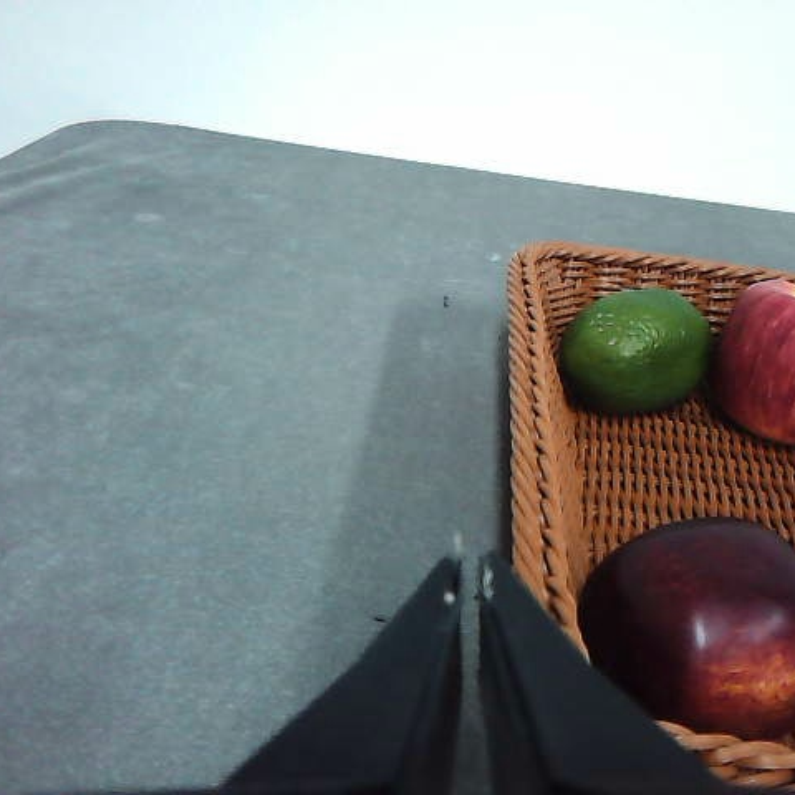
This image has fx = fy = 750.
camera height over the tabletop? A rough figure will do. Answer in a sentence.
The lens's height over the tabletop is 21 cm.
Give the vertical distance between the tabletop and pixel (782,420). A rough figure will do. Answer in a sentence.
Relative to the tabletop, the height of pixel (782,420) is 4 cm.
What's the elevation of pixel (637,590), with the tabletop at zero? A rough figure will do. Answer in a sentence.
Pixel (637,590) is 6 cm above the tabletop.
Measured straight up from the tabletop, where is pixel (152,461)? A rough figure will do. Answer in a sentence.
Pixel (152,461) is 0 cm above the tabletop.
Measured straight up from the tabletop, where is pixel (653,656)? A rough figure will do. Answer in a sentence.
Pixel (653,656) is 5 cm above the tabletop.
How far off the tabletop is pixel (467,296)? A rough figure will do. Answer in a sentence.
Pixel (467,296) is 0 cm above the tabletop.
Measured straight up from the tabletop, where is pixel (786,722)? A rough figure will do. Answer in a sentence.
Measured up from the tabletop, pixel (786,722) is at 5 cm.
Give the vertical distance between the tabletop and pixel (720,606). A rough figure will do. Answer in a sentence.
Measured up from the tabletop, pixel (720,606) is at 7 cm.
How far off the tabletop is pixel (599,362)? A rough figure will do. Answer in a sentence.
Relative to the tabletop, the height of pixel (599,362) is 5 cm.
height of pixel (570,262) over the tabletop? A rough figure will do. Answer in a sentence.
Measured up from the tabletop, pixel (570,262) is at 6 cm.
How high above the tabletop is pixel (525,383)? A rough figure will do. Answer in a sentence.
Measured up from the tabletop, pixel (525,383) is at 7 cm.
